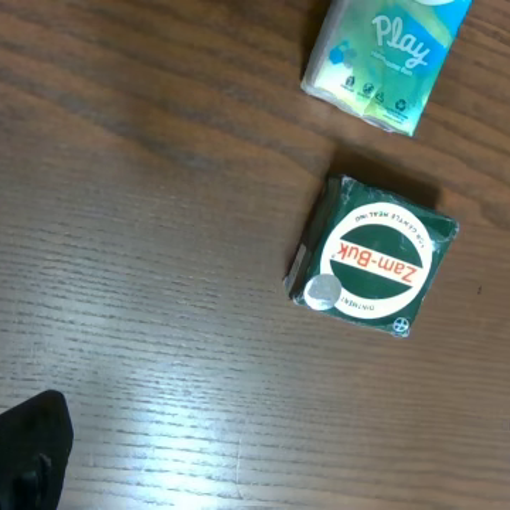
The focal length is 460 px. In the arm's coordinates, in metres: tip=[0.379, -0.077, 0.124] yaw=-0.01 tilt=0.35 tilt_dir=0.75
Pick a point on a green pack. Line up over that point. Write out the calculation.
Green pack: at (377, 240)
Spot straight below the gripper: (216, 267)
Gap right in the image ≈ 0.069 m
Gap up in the image ≈ 0.016 m
Image right, in the arm's axes = (cos(yaw), sin(yaw)) = (cos(-0.01), sin(-0.01)) = (1.000, -0.010)
Image up, in the arm's axes = (-sin(yaw), cos(yaw)) = (0.010, 1.000)
Move = gap right × image right + gap up × image up = 0.069 × (1.000, -0.010) + 0.016 × (0.010, 1.000) = (0.069, 0.015) m
Target = tip + move = (0.379, -0.077) + (0.069, 0.015) = (0.448, -0.062) m
Length of the move = √(0.069² + 0.015²) = 0.071 m
Lined up before moving (within 0.02 m)? 0.071 ≥ 0.02, so no
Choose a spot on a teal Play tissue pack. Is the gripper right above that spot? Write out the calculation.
Teal Play tissue pack: at (387, 37)
Spot straight below the gripper: (216, 267)
Gap right in the image ≈ 0.066 m
Gap up in the image ≈ 0.098 m
Image right, in the arm's axes = (cos(yaw), sin(yaw)) = (cos(-0.01), sin(-0.01)) = (1.000, -0.010)
Image up, in the arm's axes = (-sin(yaw), cos(yaw)) = (0.010, 1.000)
Move = gap right × image right + gap up × image up = 0.066 × (1.000, -0.010) + 0.098 × (0.010, 1.000) = (0.067, 0.097) m
Target = tip + move = (0.379, -0.077) + (0.067, 0.097) = (0.446, 0.020) m
Length of the move = √(0.067² + 0.097²) = 0.118 m
Lined up (within 0.02 m)? 0.118 ≥ 0.02, so no
